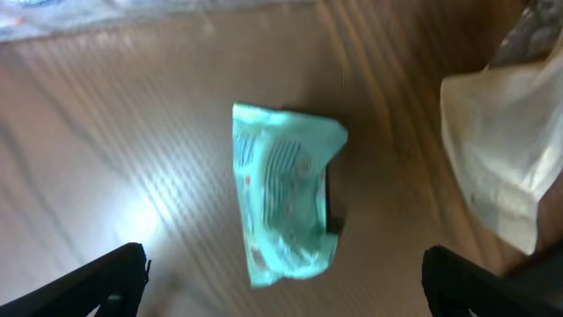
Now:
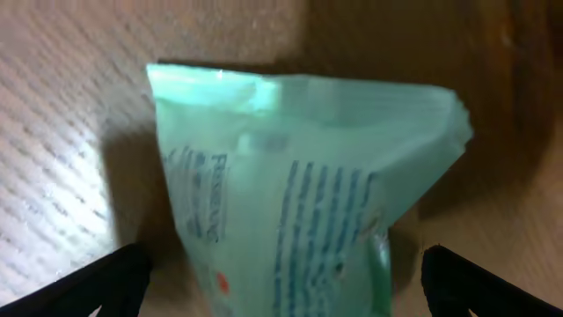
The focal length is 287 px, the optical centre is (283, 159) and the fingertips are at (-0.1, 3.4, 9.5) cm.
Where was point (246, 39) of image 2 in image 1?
[274, 98]
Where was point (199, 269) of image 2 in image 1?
[239, 180]
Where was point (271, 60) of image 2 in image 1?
[280, 107]
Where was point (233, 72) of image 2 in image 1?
[263, 109]
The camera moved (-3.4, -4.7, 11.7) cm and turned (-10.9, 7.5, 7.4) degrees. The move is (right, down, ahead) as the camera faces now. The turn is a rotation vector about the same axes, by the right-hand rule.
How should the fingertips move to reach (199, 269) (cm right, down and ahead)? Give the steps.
Match in image 1: (239, 180)
Lens distortion: small
With the camera's turn undone = (239, 180) rotated by (10.9, -7.5, -7.4) degrees = (199, 133)
Shift in y = 133 - 269 = -136 px
Pixels from centre = 133 - 159 = -26 px
Depth = (focal length · move down - pixels from centre · move ahead) / shift = (287 · (-4.7) - (-26) · 11.7) / (-136) = (-1348.9 - (-304.2)) / (-136) = -1044.7 / (-136) = 7.7 cm
Right of the camera = (x - centre x) · depth / focal length = (199 - 283) · 7.7 / 287 = -2.3 cm
Down from the camera = (y - centre y) · depth / focal length = (269 - 159) · 7.7 / 287 = 3.0 cm
Offset = (right, down, depth) - fingertips = (-2.3, 3.0, 7.7) - (-0.1, 3.4, 9.5) = (-2.2, -0.4, -1.8) cm
Would closing now pinch that exact spot? maybe
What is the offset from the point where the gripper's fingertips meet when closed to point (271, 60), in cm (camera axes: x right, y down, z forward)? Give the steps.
Match in image 1: (280, 107)
Lens distortion: small
With the camera's turn undone = (280, 107) rotated by (10.9, -7.5, -7.4) degrees = (230, 50)
Shift in x = 230 - 271 = -41 px
Pixels from centre = 230 - 283 = -53 px
Depth = (focal length · move right - pixels from centre · move ahead) / shift = (287 · (-3.4) - (-53) · 11.7) / (-41) = (-975.8 - (-620.1)) / (-41) = -355.7 / (-41) = 8.7 cm
Right of the camera = (x - centre x) · depth / focal length = (271 - 283) · 8.7 / 287 = -0.4 cm
Down from the camera = (y - centre y) · depth / focal length = (60 - 159) · 8.7 / 287 = -3.0 cm
Offset = (right, down, depth) - fingertips = (-0.4, -3.0, 8.7) - (-0.1, 3.4, 9.5) = (-0.3, -6.4, -0.8) cm
Would closing now pinch that exact spot? no
